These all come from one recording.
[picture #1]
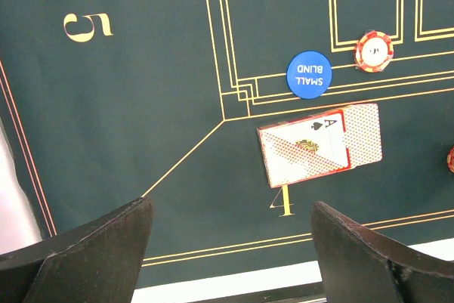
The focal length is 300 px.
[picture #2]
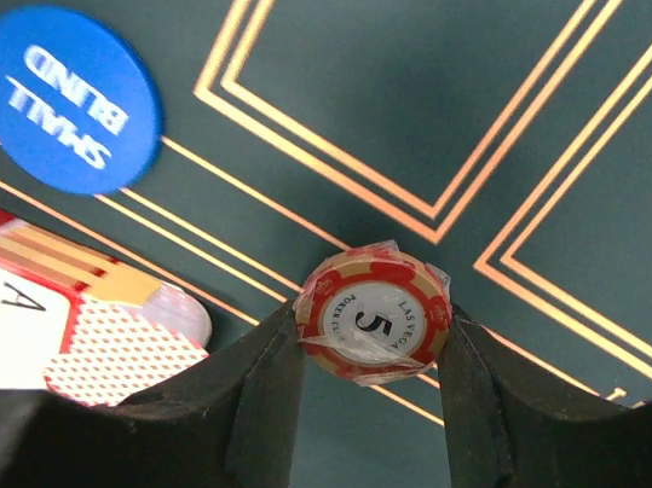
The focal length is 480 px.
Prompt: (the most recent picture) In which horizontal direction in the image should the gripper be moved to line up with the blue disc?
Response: left

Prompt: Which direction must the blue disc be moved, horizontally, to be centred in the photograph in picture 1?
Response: left

